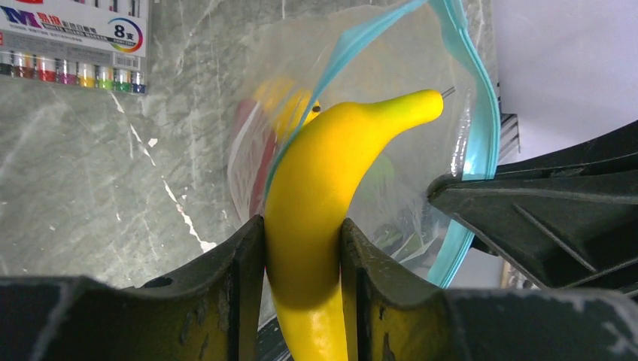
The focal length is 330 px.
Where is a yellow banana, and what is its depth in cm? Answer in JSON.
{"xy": [335, 148], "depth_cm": 12.3}
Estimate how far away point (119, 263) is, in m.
0.30
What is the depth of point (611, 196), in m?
0.13
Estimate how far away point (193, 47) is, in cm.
30.0
